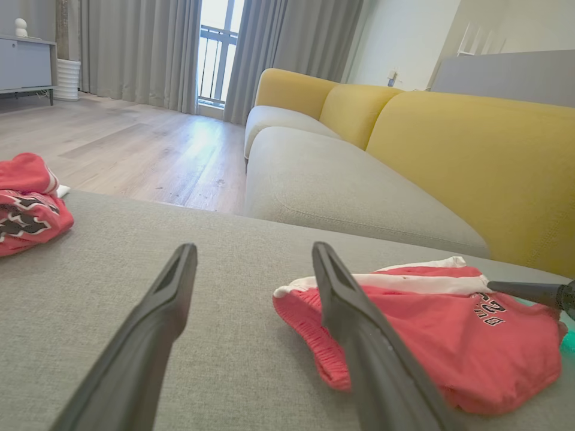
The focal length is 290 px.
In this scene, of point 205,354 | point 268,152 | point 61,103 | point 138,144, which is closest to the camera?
point 205,354

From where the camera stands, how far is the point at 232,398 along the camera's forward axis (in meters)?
0.179

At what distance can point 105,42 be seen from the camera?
3.065 metres

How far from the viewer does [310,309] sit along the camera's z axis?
20.6 cm

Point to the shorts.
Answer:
[426, 324]

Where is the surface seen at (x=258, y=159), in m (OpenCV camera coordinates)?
(-0.110, -0.209, 1.100)

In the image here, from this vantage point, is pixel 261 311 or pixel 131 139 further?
pixel 131 139

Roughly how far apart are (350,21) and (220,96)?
1.675 m

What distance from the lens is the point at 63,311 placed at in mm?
199

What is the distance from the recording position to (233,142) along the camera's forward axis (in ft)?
8.623

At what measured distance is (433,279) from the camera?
323 millimetres

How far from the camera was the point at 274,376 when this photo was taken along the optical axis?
201 millimetres

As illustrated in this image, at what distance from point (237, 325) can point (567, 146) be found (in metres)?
0.829

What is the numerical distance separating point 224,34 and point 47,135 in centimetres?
247.9

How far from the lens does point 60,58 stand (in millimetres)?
2545

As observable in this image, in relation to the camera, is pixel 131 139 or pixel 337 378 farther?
pixel 131 139

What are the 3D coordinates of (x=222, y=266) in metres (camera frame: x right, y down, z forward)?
(-0.067, 0.053, 0.296)

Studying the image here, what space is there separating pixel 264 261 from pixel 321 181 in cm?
48.3
